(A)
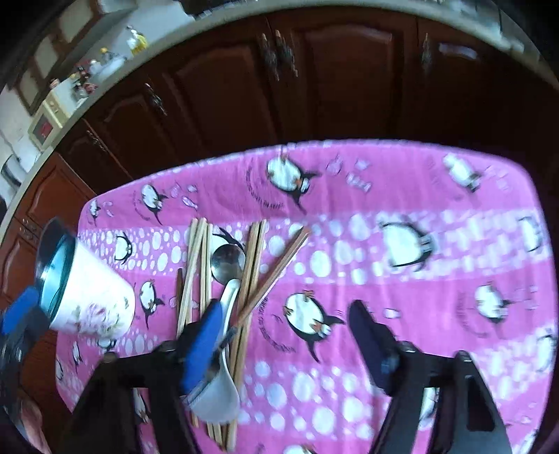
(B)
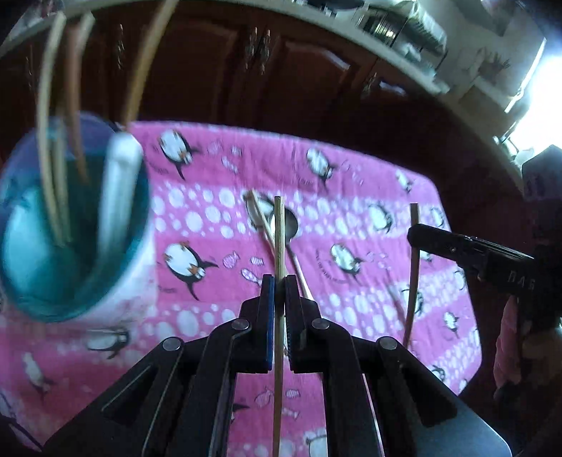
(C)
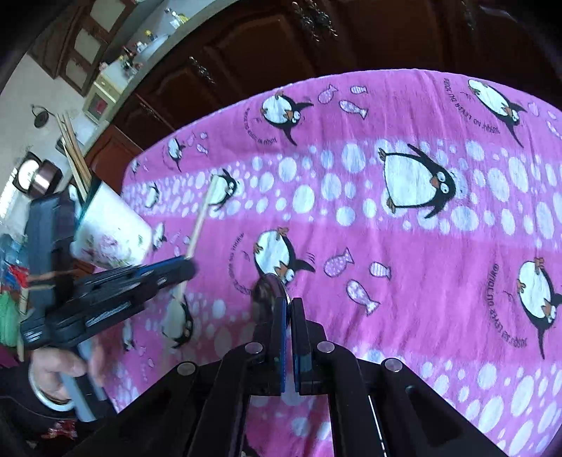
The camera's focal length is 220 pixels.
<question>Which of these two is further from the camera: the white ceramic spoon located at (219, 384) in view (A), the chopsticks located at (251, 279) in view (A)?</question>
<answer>the chopsticks</answer>
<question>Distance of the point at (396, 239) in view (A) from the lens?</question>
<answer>0.182 metres</answer>
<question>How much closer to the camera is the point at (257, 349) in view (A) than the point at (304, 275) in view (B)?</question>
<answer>0.068 metres</answer>
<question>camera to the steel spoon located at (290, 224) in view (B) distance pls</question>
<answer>0.271 metres</answer>
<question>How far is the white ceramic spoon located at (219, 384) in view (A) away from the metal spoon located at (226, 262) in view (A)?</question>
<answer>0.120 metres</answer>
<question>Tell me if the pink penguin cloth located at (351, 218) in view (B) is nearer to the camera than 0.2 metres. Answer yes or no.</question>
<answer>no</answer>
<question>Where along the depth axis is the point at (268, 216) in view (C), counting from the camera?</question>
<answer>0.177 metres</answer>
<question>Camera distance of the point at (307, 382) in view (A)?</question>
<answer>0.150 metres</answer>
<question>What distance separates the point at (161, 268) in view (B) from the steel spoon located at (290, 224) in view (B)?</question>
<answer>0.157 metres</answer>
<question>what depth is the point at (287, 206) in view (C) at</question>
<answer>0.171 metres</answer>
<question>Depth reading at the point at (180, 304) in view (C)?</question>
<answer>0.185 metres</answer>
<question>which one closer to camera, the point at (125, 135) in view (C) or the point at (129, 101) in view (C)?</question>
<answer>the point at (129, 101) in view (C)</answer>
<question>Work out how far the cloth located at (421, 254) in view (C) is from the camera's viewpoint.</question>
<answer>0.110 metres</answer>
